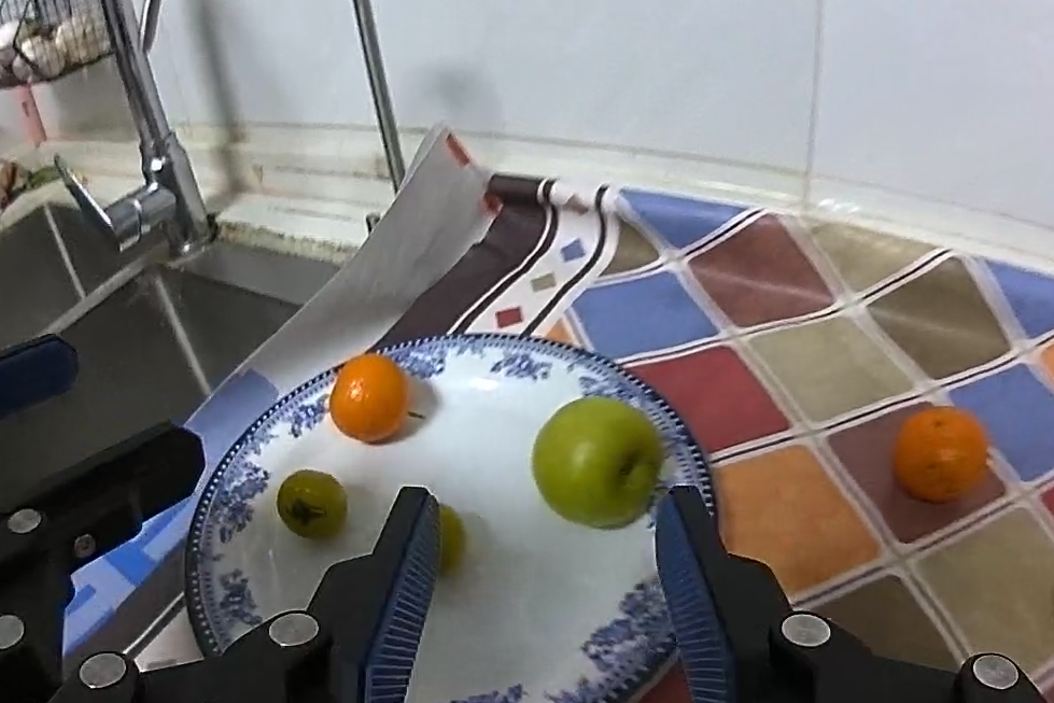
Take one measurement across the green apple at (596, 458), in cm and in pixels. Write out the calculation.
Physical span ≈ 4.8 cm
Opposite edges: (572, 520), (620, 402)
Apparent span = √((620 - 572)² + (520 - 402)²) = 127 px
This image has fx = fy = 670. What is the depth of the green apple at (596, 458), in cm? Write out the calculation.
Distance from the camera = focal length × physical span / apparent span = 670 × 4.8 / 127 = 25.3 cm
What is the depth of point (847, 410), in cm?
29.1
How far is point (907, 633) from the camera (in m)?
0.198
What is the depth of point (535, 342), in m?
0.335
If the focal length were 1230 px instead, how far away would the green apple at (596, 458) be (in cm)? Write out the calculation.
Distance from the camera = focal length × physical span / apparent span = 1230 × 4.8 / 127 = 46.5 cm
